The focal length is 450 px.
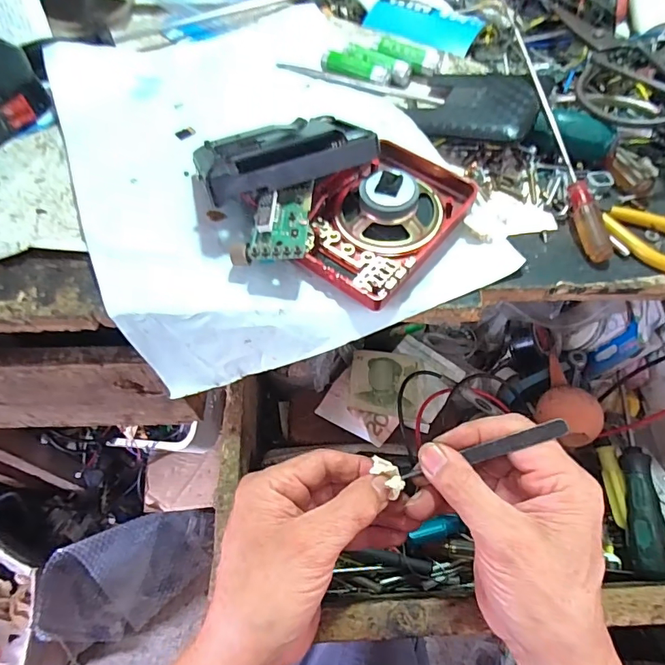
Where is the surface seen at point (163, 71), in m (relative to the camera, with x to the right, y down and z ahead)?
(-0.153, -0.237, 0.408)

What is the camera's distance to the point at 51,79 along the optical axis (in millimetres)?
373

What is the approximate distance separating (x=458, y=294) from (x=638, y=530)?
0.249m

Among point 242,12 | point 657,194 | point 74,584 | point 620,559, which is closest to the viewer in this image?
point 657,194

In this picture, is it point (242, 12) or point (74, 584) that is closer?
point (242, 12)

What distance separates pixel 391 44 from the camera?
39.6 centimetres

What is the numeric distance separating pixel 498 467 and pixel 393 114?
279mm

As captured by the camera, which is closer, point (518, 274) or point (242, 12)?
point (518, 274)

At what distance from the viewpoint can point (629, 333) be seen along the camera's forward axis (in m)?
0.407

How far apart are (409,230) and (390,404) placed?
0.511ft

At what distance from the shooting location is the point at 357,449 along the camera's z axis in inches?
14.05

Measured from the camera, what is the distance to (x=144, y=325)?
11.22 inches

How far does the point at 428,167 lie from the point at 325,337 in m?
0.151

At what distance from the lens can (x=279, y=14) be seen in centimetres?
44.8

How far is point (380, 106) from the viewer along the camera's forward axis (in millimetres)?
374

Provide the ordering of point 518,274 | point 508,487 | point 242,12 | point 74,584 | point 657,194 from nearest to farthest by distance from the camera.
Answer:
point 508,487
point 518,274
point 657,194
point 242,12
point 74,584

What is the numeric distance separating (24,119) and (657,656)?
1.106m

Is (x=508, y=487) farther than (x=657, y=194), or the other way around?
(x=657, y=194)

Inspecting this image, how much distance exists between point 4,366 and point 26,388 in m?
0.035

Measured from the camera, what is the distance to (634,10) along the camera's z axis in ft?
1.368

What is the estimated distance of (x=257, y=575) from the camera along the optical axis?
0.743 feet

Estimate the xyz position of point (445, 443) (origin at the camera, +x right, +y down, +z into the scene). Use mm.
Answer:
(66, 64, 260)

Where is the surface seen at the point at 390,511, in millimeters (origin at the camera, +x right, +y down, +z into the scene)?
(35, 110, 276)
